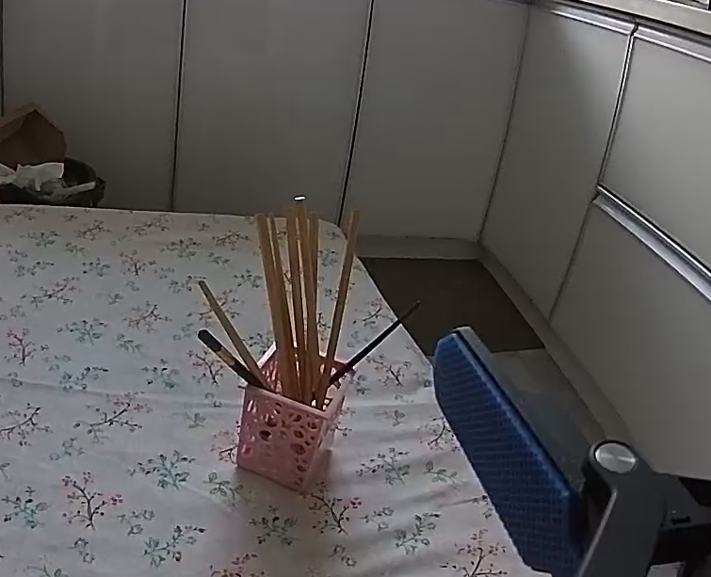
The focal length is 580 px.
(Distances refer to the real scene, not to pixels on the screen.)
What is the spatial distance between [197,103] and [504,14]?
0.74 meters

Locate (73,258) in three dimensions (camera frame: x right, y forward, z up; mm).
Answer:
(-363, 693, 32)

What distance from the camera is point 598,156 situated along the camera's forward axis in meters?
1.06

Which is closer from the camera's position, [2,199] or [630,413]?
[2,199]

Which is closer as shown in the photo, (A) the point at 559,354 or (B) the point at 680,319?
(B) the point at 680,319

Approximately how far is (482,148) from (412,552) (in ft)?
3.66

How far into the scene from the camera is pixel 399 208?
4.656ft

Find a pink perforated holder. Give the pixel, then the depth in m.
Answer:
(289, 431), 0.454 m

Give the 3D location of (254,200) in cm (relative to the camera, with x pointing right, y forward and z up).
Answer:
(-22.9, 130.1, 20.2)

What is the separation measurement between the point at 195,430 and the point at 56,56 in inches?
35.70

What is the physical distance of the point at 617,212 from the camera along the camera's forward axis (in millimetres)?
1014

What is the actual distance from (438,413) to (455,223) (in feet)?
3.11

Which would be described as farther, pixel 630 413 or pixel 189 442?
pixel 630 413

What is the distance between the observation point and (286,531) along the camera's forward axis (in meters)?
0.45

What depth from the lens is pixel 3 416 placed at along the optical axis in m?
0.46

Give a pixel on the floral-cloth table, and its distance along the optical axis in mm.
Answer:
(108, 549), 385 mm

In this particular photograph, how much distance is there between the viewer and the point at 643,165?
935mm

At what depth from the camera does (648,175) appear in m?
0.93

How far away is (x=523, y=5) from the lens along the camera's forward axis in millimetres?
1211
